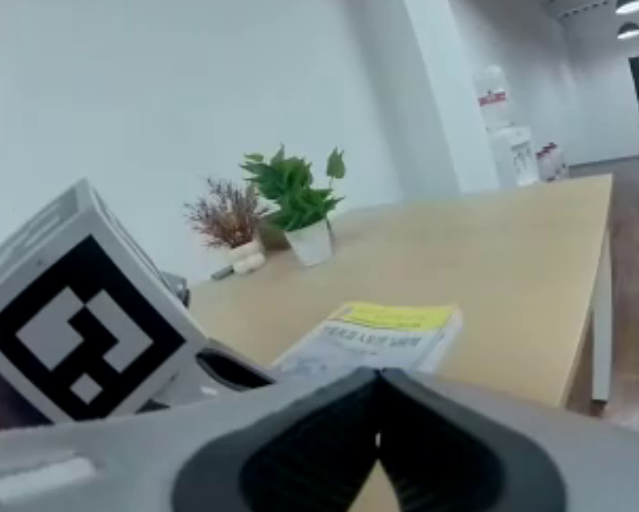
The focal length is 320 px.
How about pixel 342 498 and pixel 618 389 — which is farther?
pixel 618 389

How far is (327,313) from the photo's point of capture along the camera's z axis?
507 mm

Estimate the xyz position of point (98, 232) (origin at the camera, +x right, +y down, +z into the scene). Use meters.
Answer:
(-0.075, -0.006, 0.102)

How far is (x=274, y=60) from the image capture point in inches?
45.70

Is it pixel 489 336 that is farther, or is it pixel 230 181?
pixel 230 181

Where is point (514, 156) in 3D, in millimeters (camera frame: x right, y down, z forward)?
(1310, -658, 1829)

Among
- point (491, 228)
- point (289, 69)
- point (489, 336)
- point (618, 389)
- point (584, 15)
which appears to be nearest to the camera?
point (489, 336)

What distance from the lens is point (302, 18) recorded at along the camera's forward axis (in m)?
1.22

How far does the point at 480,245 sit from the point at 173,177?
91.9 centimetres

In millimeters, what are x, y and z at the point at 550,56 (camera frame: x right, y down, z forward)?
(3371, -2936, 3387)

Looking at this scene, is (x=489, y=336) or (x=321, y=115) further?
(x=321, y=115)

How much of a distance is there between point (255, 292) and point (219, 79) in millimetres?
794

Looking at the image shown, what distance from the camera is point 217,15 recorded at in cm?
100.5

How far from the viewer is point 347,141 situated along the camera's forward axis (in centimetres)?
139.5

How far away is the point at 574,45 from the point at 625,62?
92.6 cm

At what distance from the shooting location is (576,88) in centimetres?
384.3

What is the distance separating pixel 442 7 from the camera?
1.43 m

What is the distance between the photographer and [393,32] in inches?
53.44

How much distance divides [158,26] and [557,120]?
15.408ft

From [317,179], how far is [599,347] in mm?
1198

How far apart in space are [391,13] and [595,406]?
1921mm

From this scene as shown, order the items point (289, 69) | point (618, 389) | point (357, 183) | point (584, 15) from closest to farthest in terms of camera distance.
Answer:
point (618, 389) < point (289, 69) < point (357, 183) < point (584, 15)

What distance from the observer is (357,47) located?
140.9 centimetres
